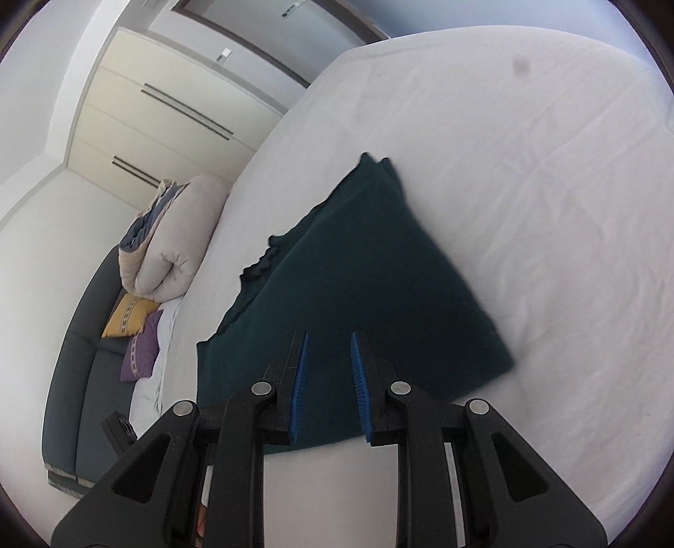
Q: What's the depth to the spot at pixel (423,116)? (Unit: centimetres) Number only.
A: 26.3
Q: How far away does the spot at pixel (338,208) sit from the point where this was shot? (Unit: centimetres) Number only.
A: 27.3
Q: What's the camera depth reading for the spot at pixel (202,181)? (Unit: centimetres) Number only.
A: 121.6
Q: Is the spot at pixel (170,252) or is the spot at pixel (240,147) the farther one from the camera?
A: spot at pixel (240,147)
Q: Taking depth into account, what's the distance between the spot at pixel (319,111) and the spot at pixel (240,147)? (Unit: centimetres) Number only.
A: 142.7
Q: Please verify whether the lens is less than 20 centimetres from the spot at pixel (538,368).
A: Yep.
Q: From where this photo was taken, how far away is the spot at pixel (319,111)? (Unit: centimetres) Number only.
A: 62.9
